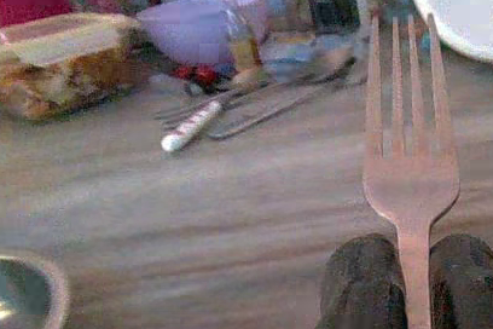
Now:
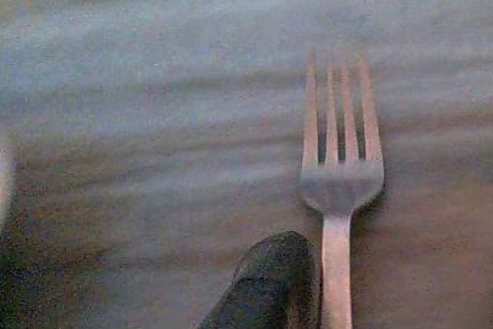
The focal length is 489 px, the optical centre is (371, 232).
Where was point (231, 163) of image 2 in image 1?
[169, 283]
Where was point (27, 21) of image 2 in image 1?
[32, 197]
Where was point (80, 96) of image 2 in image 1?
[70, 247]
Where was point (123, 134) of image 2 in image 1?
[100, 270]
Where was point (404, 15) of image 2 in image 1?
[294, 178]
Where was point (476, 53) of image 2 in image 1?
[335, 201]
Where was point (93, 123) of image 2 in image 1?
[79, 265]
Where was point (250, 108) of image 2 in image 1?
[185, 247]
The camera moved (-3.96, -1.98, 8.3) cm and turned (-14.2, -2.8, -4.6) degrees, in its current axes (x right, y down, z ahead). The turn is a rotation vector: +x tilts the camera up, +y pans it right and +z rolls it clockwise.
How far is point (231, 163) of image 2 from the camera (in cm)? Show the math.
In image 1: (169, 283)
Lens distortion: small
Without the rotation = (169, 283) rotated by (14.2, 2.8, 4.6) degrees = (196, 146)
Shift in x = 196 - 231 = -35 px
Pixels from centre = 196 - 371 = -175 px
Depth = (focal length * move right - pixels from centre * move ahead) / shift = (489 * (-3.96) - (-175) * 8.3) / (-35) = (-1936.44 - (-1452.5)) / (-35) = -483.94 / (-35) = 13.8 cm
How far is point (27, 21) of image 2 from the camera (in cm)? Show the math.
In image 1: (32, 197)
Lens distortion: small
Without the rotation = (32, 197) rotated by (14.2, 2.8, 4.6) degrees = (57, 46)
Shift in x = 57 - 27 = 30 px
Pixels from centre = 57 - 371 = -314 px
Depth = (focal length * move right - pixels from centre * move ahead) / shift = (489 * (-3.96) - (-314) * 8.3) / 30 = (-1936.44 - (-2606.2)) / 30 = 669.76 / 30 = 22.3 cm
